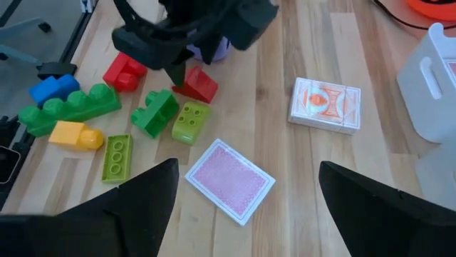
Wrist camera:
> The pink-backed card — how much sideways and how much up or down to line up? Answer in cm. Answer in JSON. Count right and up as positive.
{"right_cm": -0.8, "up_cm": -10.1}
> The white bin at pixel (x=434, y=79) — how much sideways and how much up or down to line up? Answer in cm. Answer in JSON. Positive means right and up.
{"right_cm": 24.1, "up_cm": 1.4}
> Relative to the gripper, is the card box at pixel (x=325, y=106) on the left? Answer in JSON.
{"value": false}
